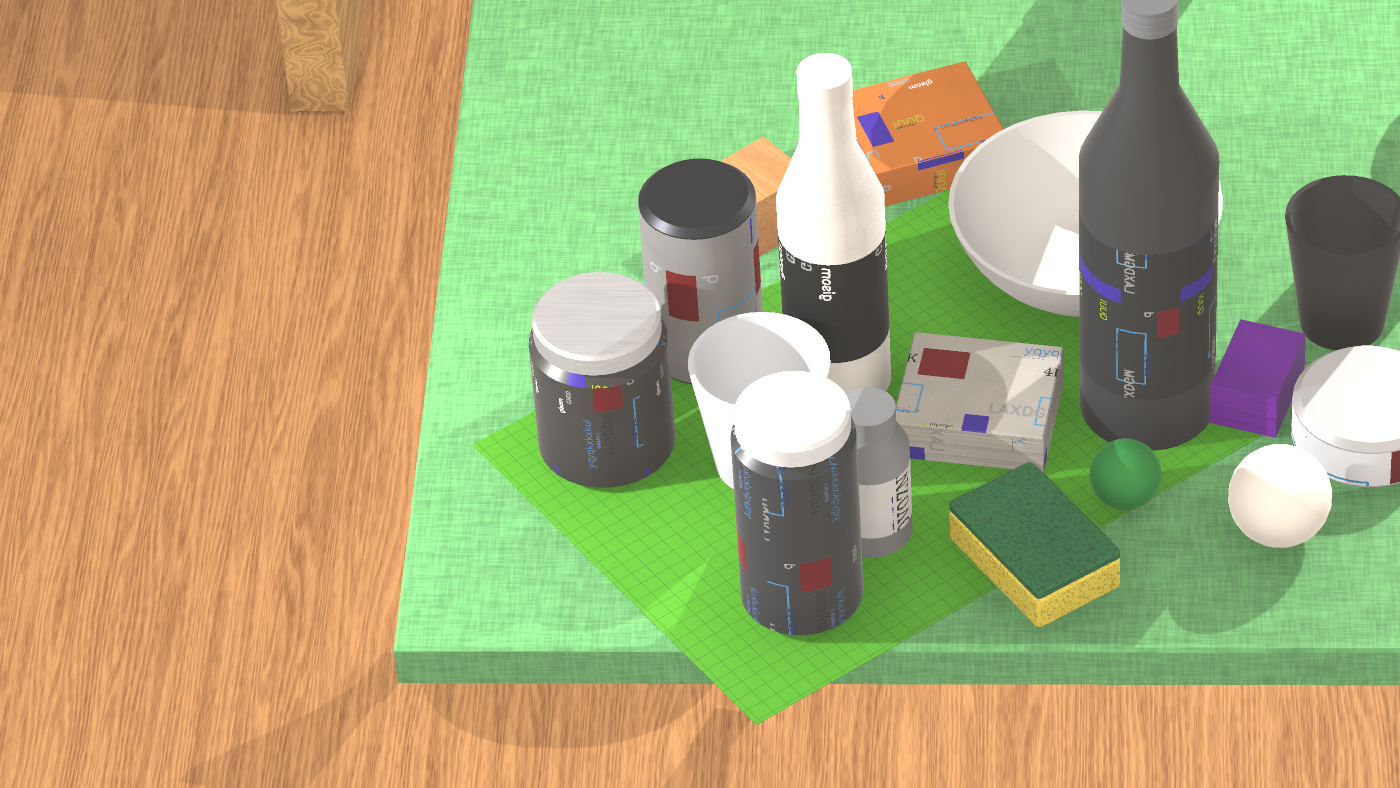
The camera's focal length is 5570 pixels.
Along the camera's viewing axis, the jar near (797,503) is 9.7 feet out.
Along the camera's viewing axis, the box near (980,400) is 10.2 feet out.
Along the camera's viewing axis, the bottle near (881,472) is 9.9 feet out.
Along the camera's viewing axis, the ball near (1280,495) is 9.9 feet out.
